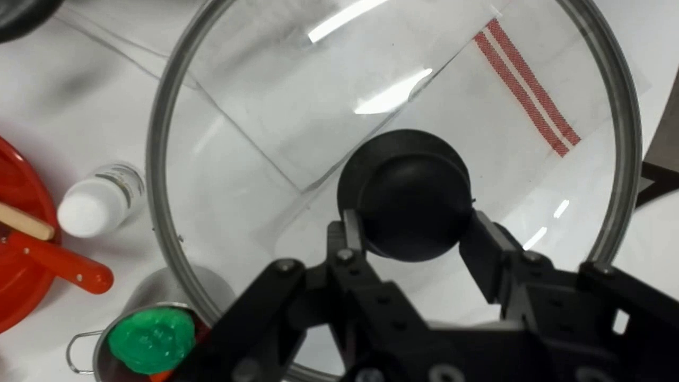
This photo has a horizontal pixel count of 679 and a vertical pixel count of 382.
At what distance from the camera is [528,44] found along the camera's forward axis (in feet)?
1.09

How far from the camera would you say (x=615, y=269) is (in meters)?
0.12

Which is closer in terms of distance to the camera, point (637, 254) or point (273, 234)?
point (273, 234)

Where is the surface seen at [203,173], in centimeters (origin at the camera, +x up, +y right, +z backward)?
(1.5, -11.1, -31.6)

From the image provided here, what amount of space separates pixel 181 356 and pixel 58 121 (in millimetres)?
195

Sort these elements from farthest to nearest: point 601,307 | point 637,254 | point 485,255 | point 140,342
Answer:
point 637,254, point 140,342, point 485,255, point 601,307

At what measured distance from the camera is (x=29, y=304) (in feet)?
0.89

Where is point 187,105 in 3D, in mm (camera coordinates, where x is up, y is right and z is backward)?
(67, -118, -301)

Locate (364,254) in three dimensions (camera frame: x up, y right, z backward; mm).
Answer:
(-21, 8, -130)

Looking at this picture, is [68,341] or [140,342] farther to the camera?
[68,341]

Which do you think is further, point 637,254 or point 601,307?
point 637,254

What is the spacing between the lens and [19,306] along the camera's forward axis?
273 millimetres

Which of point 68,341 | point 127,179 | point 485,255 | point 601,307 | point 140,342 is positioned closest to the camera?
point 601,307

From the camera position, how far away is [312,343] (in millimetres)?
371

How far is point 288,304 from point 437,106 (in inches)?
10.52

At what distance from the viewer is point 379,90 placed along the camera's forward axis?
1.054ft

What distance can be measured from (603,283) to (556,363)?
50 mm

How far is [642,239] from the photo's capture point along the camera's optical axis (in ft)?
1.35

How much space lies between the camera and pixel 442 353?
0.258 ft

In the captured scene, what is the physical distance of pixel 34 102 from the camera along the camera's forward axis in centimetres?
28.4

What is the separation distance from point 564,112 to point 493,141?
0.07 meters

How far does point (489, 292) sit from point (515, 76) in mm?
260

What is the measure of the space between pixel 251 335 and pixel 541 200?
35.5 cm
